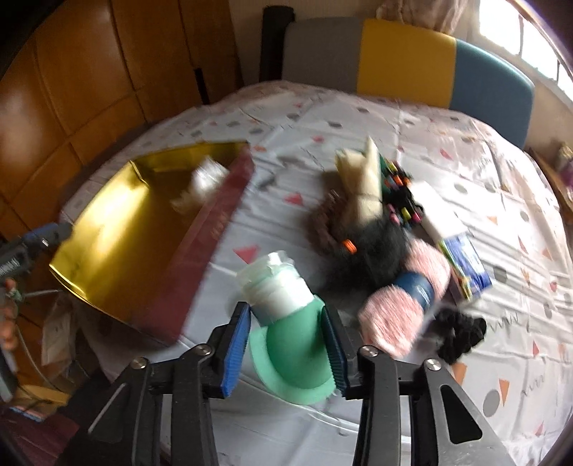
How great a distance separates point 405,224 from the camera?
20.6 cm

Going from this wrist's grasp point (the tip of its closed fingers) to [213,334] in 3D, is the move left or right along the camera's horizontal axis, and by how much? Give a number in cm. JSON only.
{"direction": "left", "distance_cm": 3.3}

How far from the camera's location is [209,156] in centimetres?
31.6

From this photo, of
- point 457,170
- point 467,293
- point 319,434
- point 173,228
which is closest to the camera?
point 319,434

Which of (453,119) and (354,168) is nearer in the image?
(354,168)

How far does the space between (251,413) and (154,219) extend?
284 mm

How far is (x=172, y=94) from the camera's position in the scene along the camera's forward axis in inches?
32.71

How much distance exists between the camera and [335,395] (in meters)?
0.147

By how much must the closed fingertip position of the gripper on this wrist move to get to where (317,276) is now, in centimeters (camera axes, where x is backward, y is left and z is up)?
(-8.2, -3.0, 1.1)

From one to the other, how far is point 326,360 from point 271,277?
0.054m

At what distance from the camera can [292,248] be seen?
232 millimetres

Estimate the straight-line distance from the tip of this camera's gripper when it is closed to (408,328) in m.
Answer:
0.099

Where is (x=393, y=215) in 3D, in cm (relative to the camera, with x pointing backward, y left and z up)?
(-20.2, -11.0, 3.6)

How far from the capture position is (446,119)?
0.443m

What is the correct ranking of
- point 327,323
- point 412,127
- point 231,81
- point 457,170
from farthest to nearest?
point 231,81
point 412,127
point 457,170
point 327,323

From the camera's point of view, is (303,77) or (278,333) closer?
(278,333)

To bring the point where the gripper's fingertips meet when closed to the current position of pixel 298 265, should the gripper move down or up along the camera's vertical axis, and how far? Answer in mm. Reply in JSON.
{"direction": "up", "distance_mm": 21}

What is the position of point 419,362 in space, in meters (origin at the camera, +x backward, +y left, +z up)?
(-0.153, -0.122, -0.102)

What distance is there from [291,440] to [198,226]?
0.202 meters

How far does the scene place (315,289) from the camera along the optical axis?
0.204 meters

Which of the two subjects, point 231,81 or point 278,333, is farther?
point 231,81

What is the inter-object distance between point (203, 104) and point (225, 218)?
1.226 metres

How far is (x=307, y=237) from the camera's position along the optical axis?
23.9 cm

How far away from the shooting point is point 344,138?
37.6 cm

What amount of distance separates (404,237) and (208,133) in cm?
47.1

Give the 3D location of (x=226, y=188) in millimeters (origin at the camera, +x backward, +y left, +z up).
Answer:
(-234, 65, 70)

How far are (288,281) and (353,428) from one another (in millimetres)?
135
